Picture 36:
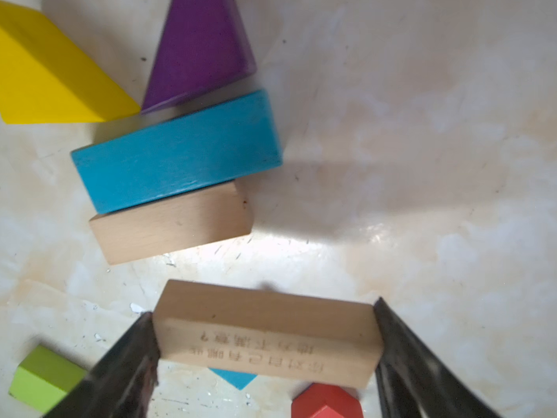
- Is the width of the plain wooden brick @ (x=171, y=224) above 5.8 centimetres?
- No
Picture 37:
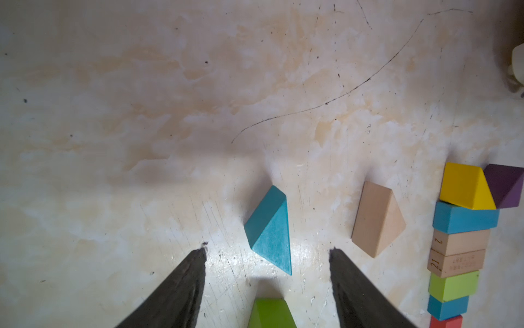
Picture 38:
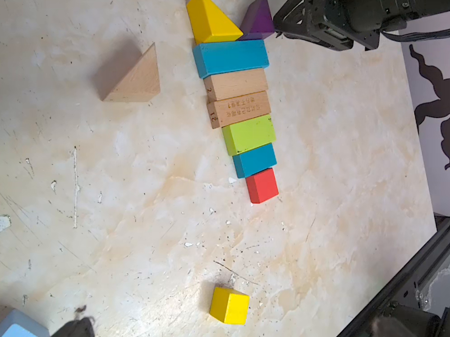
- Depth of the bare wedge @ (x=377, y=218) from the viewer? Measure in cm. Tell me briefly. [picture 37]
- I'd estimate 15.9 centimetres.
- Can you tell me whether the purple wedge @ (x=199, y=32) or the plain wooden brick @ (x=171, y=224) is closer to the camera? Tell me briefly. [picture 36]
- The purple wedge is the nearer one.
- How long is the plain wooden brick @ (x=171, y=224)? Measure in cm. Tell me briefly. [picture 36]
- My estimate is 7.7 centimetres.
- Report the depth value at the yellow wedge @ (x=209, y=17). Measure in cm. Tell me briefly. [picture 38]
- Approximately 28.7 centimetres.
